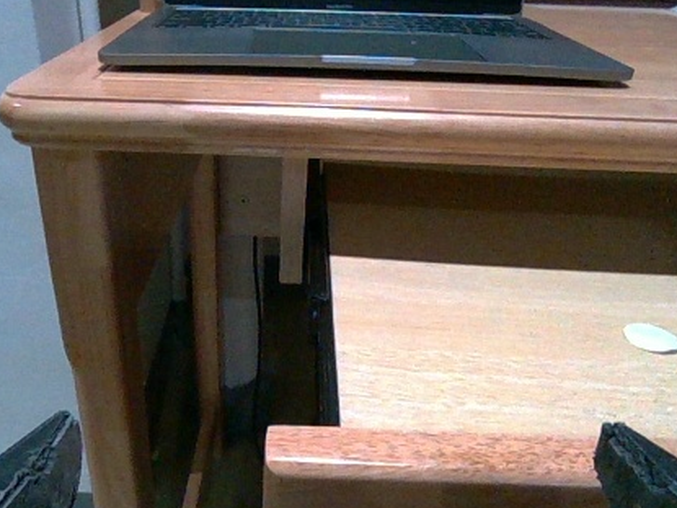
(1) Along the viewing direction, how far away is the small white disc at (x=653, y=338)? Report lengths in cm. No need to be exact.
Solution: 30 centimetres
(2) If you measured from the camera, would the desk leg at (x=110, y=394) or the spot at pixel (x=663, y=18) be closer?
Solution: The desk leg at (x=110, y=394)
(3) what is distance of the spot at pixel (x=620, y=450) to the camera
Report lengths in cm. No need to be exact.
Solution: 10 centimetres
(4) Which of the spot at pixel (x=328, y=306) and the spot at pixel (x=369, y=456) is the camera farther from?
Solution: The spot at pixel (x=328, y=306)
